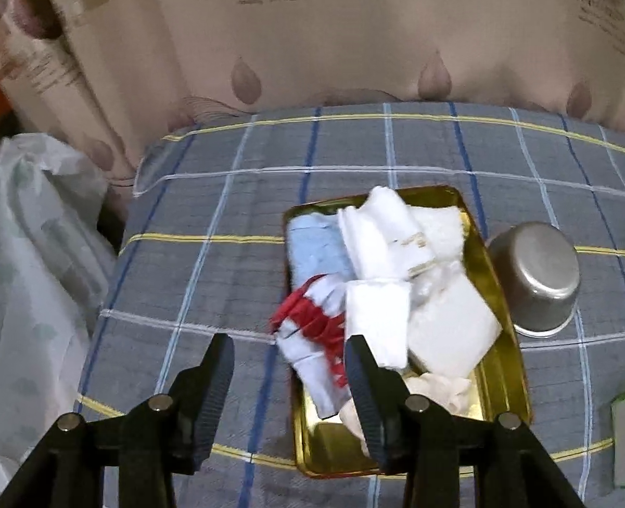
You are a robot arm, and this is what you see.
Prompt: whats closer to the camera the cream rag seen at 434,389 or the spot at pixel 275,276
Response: the cream rag seen at 434,389

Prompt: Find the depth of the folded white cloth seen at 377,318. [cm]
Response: 21.0 cm

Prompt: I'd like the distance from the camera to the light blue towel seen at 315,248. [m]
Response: 0.278 m

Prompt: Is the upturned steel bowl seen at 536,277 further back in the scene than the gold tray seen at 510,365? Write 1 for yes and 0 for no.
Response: 1

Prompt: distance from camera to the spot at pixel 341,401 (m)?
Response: 0.225 m

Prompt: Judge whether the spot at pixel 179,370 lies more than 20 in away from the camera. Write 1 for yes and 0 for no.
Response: 0

